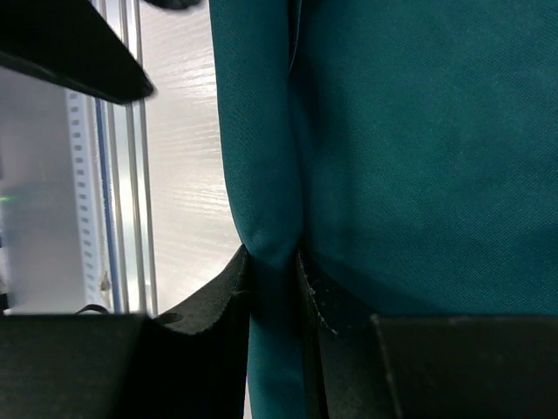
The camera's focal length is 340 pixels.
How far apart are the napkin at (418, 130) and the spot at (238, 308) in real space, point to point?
8.0 centimeters

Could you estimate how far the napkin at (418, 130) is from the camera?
11.2 centimeters

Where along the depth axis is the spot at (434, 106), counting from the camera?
10.7 centimeters

